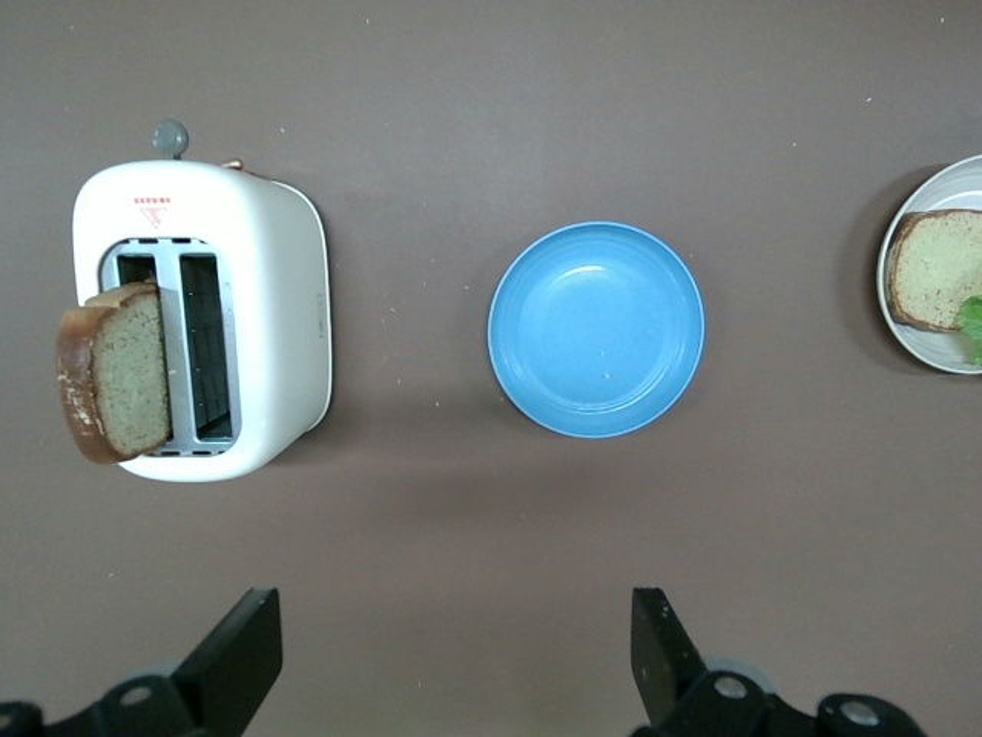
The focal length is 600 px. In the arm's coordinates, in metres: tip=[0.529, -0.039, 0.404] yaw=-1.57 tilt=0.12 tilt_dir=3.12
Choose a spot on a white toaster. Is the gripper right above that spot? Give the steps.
White toaster: at (230, 241)
Spot straight below the gripper: (485, 350)
Error right in the image ≈ -0.163 m
Error up in the image ≈ 0.103 m
Image right, in the arm's axes = (cos(yaw), sin(yaw)) = (cos(-1.57), sin(-1.57)) = (0.001, -1.000)
Image up, in the arm's axes = (-sin(yaw), cos(yaw)) = (1.000, 0.001)
Move = error right · image right + error up · image up = -0.163 · (0.001, -1.000) + 0.103 · (1.000, 0.001) = (0.103, 0.163) m
New position = tip + move = (0.529, -0.039) + (0.103, 0.163) = (0.632, 0.124) m
Length of the move = √(0.103² + 0.163²) = 0.193 m
Lined up (within 0.02 m)? 0.193 ≥ 0.02, so no
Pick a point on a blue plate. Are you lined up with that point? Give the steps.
Blue plate: at (599, 323)
Spot straight below the gripper: (485, 350)
Error right in the image ≈ 0.106 m
Error up in the image ≈ 0.024 m
Image right, in the arm's axes = (cos(yaw), sin(yaw)) = (cos(-1.57), sin(-1.57)) = (0.001, -1.000)
Image up, in the arm's axes = (-sin(yaw), cos(yaw)) = (1.000, 0.001)
Move = error right · image right + error up · image up = 0.106 · (0.001, -1.000) + 0.024 · (1.000, 0.001) = (0.024, -0.106) m
New position = tip + move = (0.529, -0.039) + (0.024, -0.106) = (0.553, -0.145) m
Length of the move = √(0.024² + (-0.106)²) = 0.109 m
Lined up (within 0.02 m)? 0.109 ≥ 0.02, so no
